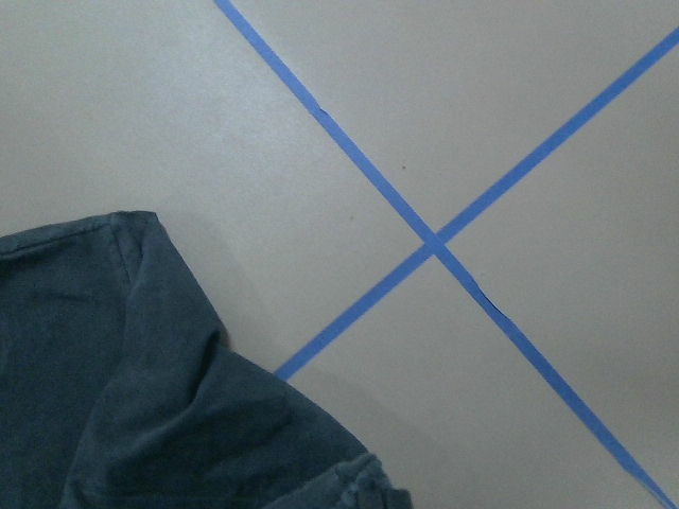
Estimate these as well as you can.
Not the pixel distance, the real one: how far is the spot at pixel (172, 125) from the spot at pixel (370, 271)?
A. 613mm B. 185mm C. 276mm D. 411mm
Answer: B
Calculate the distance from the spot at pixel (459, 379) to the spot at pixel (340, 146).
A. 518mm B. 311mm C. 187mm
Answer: C
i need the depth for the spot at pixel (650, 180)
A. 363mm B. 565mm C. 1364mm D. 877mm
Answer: A
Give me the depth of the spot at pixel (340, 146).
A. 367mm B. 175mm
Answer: A
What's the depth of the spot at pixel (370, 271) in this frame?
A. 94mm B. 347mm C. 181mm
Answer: B
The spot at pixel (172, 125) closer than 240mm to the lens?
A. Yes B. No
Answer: B
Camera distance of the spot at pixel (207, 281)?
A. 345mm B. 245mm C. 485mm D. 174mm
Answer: A
